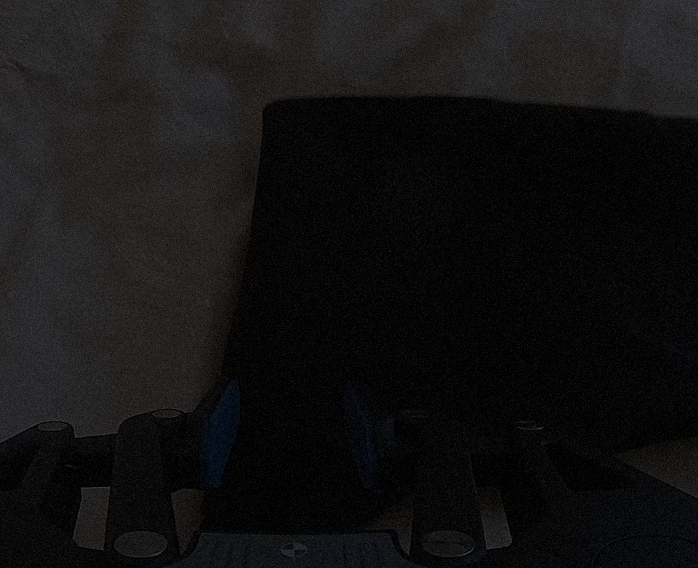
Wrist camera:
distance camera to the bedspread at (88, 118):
22.4 centimeters
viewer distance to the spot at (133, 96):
23.2 centimeters
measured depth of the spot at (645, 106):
26.0 centimeters
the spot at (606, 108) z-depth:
23.4 centimeters
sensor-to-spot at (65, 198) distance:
20.5 centimeters
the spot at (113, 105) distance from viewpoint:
22.9 centimeters
